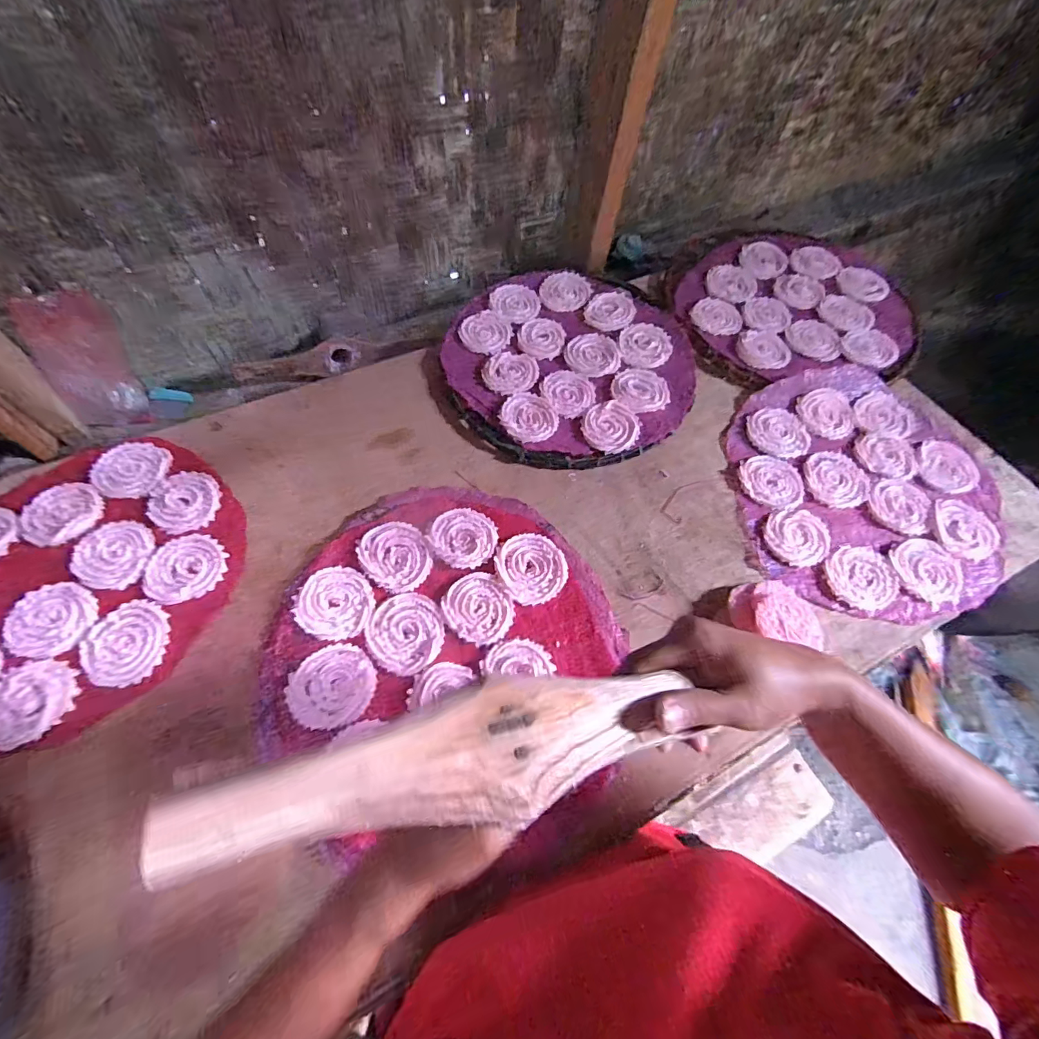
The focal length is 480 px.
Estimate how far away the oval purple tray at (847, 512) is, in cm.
59.4
